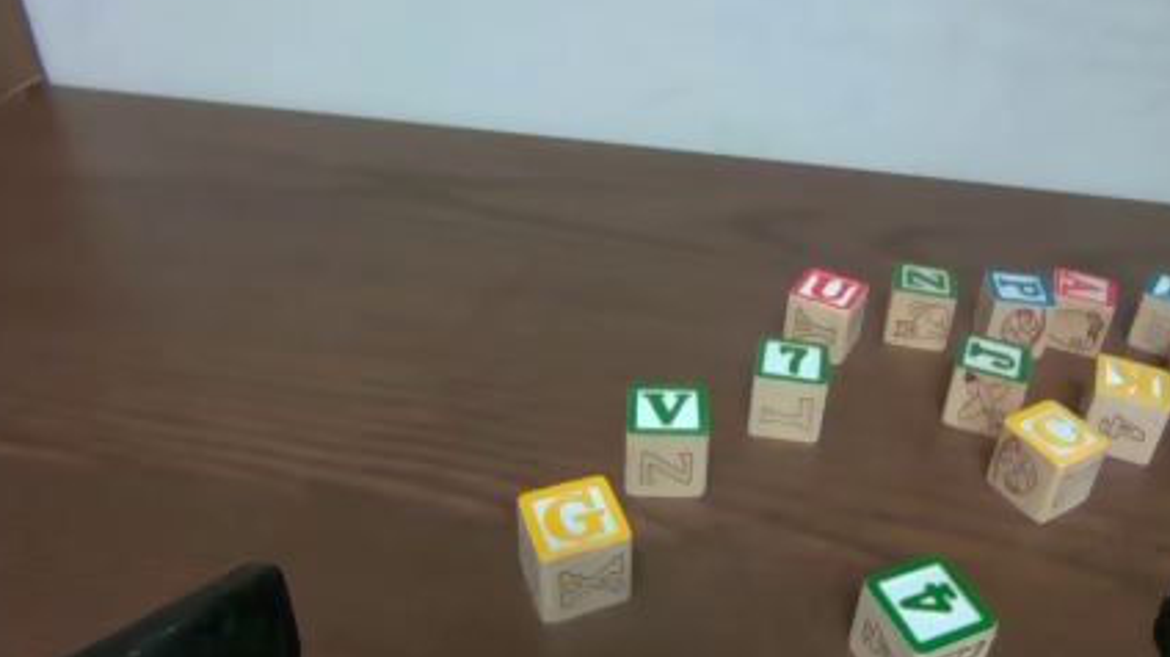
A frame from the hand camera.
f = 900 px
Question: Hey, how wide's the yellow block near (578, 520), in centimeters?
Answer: Maybe 3.0cm.

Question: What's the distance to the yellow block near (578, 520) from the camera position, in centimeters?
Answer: I'd say 28.7cm.

